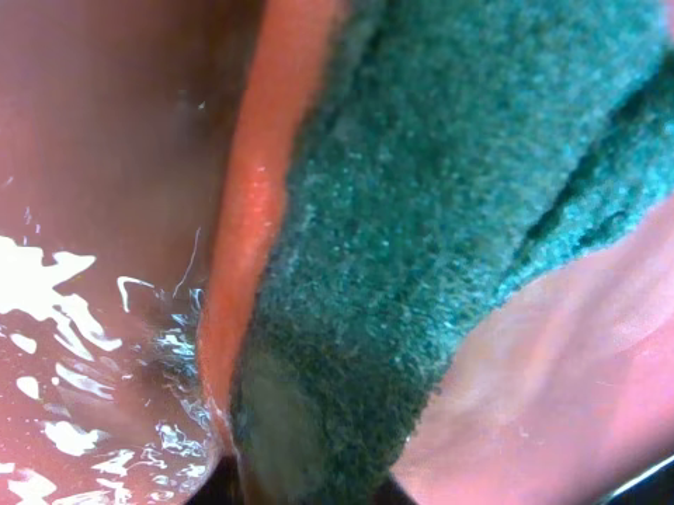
**How far do I shift left or right to line up with the sponge at pixel [510, 124]?**
Right 2.8 cm.

**Tool frame: the sponge at pixel [510, 124]'s up/down offset from the tool axis?**
Up 6.1 cm.

